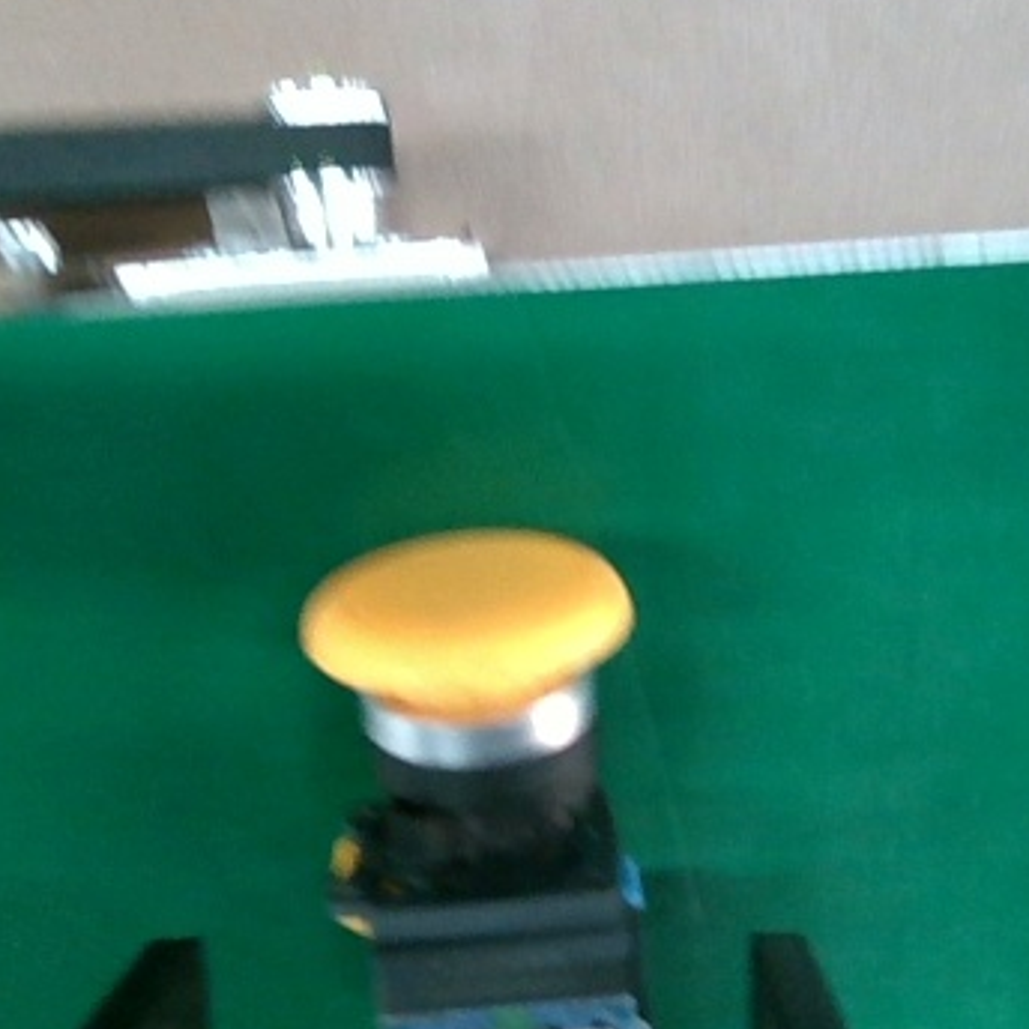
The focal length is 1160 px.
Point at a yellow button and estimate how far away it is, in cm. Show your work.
Location: (462, 626)
Opposite edges: (311, 658), (625, 595)
Apparent size = sqrt((625 - 311)^2 + (658 - 595)^2) = 320 px
Actual size ≈ 4.0 cm
Distance from the camera = focal length * actual size / apparent size = 1160 * 4.0 / 320 = 14.5 cm
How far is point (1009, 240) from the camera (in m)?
0.22
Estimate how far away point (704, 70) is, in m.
0.21
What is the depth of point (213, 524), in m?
0.15
